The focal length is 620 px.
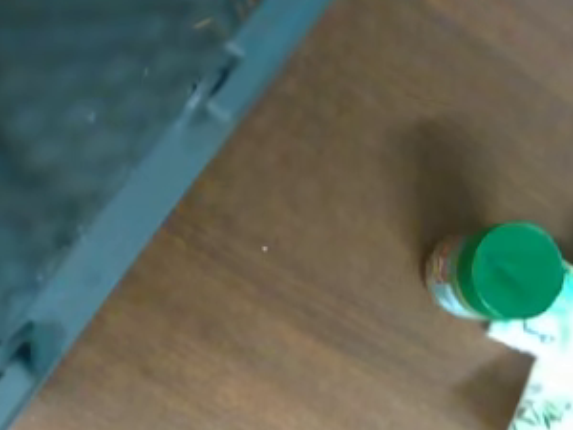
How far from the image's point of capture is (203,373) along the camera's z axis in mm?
445

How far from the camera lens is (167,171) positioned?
19.2 centimetres

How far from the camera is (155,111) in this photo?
43.3 cm

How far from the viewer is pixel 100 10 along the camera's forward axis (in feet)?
1.432

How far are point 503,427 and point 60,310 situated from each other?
40.6 centimetres

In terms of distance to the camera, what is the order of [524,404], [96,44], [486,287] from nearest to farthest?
[486,287] < [96,44] < [524,404]

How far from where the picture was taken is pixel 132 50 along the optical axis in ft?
1.431

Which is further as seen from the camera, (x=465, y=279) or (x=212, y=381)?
(x=212, y=381)

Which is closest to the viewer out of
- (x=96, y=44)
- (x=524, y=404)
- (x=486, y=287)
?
(x=486, y=287)

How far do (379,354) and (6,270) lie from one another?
0.895 feet

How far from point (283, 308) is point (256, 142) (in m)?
0.126

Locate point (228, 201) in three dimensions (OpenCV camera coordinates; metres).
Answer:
(-0.044, -0.009, 0.463)

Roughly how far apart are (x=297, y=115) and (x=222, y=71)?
0.287 meters

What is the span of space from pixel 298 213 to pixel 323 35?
0.140 metres

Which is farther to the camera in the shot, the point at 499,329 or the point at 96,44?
the point at 499,329

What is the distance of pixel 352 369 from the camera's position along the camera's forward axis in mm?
464

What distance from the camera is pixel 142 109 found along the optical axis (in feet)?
1.417

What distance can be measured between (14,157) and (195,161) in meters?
0.269

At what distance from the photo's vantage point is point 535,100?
1.700ft

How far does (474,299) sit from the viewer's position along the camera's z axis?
1.331 ft

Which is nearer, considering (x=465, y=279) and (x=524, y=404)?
(x=465, y=279)

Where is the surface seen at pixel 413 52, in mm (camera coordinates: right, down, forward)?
(100, -128, 504)

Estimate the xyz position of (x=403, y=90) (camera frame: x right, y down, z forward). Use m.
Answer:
(0.092, -0.097, 0.499)
